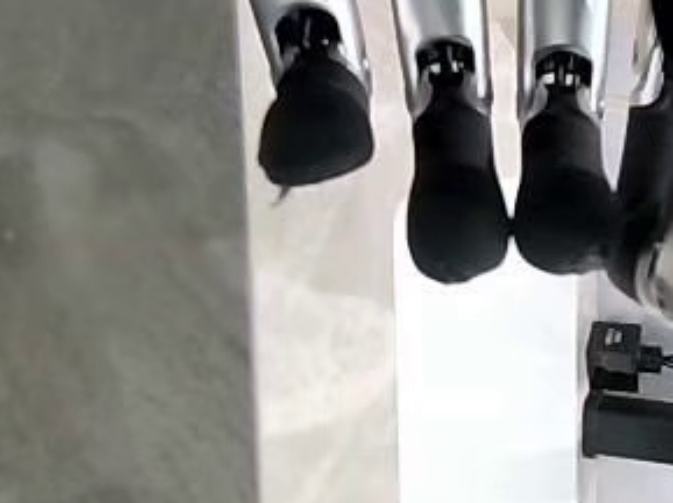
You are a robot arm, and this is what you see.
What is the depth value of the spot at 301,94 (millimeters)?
129

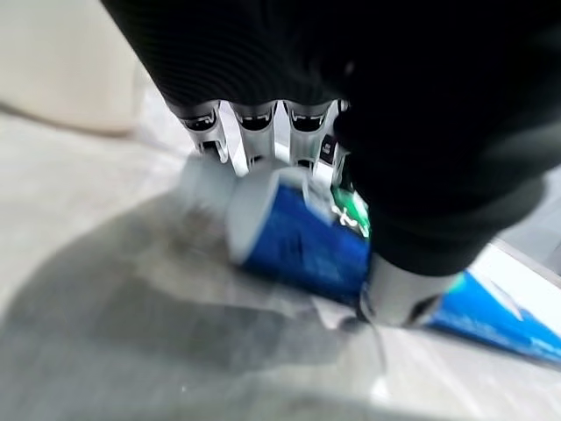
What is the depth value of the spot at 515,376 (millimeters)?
158

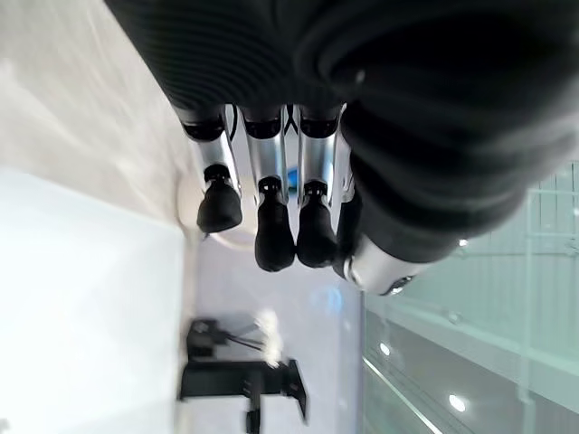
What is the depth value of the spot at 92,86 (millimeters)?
196

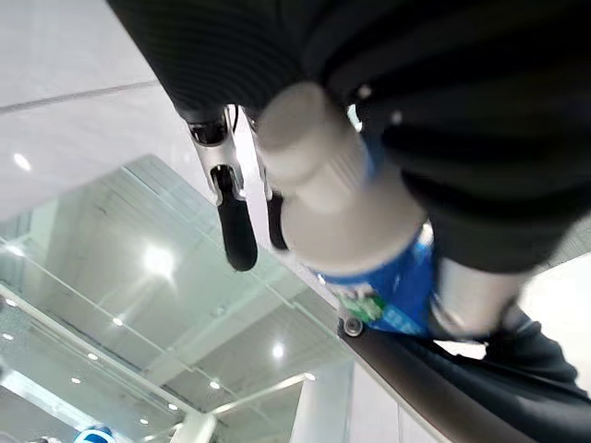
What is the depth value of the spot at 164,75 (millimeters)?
73

